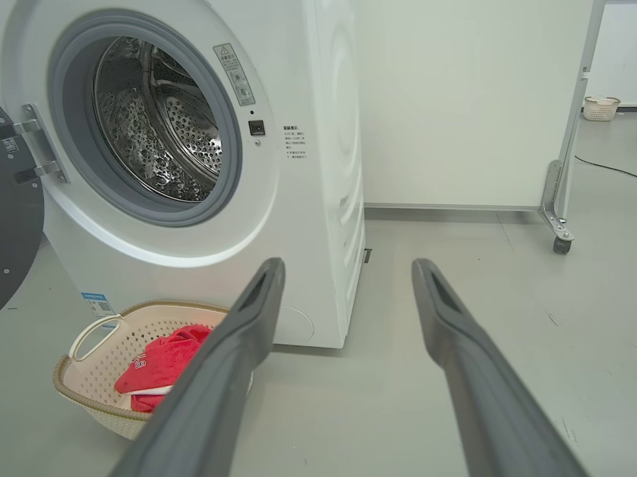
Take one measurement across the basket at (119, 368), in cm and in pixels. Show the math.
Actual span: about 23.7 cm
Edges: (88, 411), (169, 301)
Apparent span = sqrt((169 - 88)^2 + (411 - 301)^2) = 137 px
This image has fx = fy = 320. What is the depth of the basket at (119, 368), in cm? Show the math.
Distance = focal length * actual span / apparent span = 320 * 23.7 / 137 = 55.4 cm
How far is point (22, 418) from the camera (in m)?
0.619
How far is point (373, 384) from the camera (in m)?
0.632
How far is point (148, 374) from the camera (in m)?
0.550
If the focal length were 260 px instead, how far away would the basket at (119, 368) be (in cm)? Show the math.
Distance = focal length * actual span / apparent span = 260 * 23.7 / 137 = 45.0 cm
